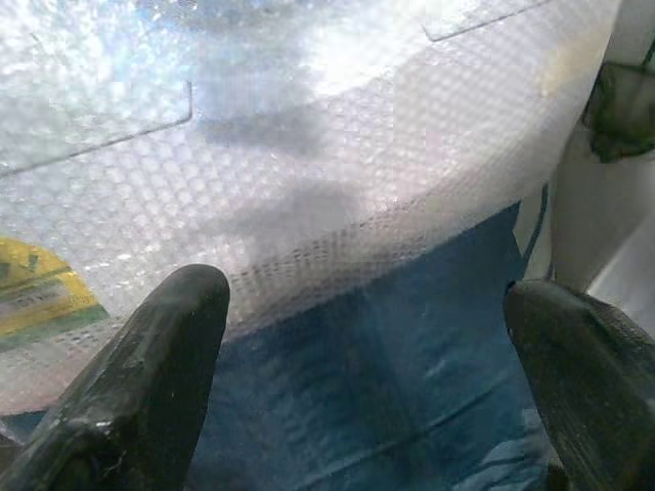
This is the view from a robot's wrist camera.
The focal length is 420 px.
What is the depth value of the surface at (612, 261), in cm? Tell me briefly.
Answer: The surface at (612, 261) has a depth from the camera of 46.4 centimetres.
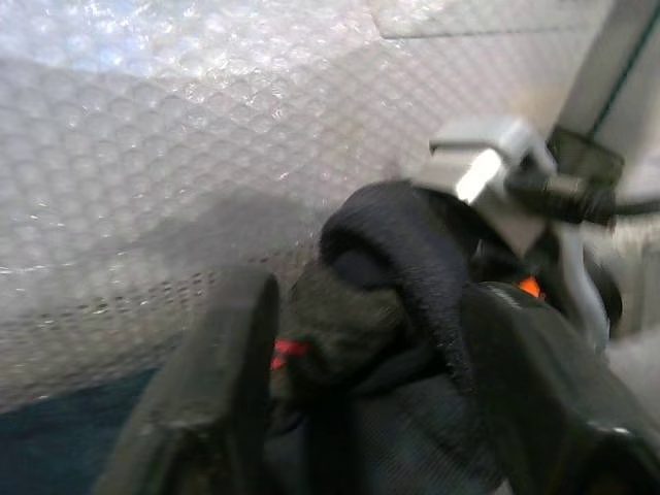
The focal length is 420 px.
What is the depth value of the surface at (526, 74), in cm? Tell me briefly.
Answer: The surface at (526, 74) has a depth from the camera of 25.0 centimetres.
